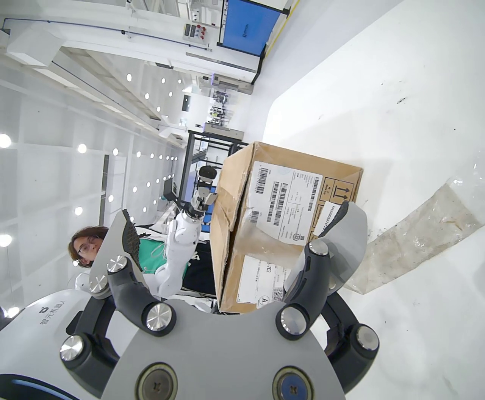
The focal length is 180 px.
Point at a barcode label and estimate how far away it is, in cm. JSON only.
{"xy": [263, 171], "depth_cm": 22.8}
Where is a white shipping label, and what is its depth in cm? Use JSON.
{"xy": [283, 196], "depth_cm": 23.6}
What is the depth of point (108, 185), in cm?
532.9
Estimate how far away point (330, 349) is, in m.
0.070
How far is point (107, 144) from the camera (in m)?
5.151
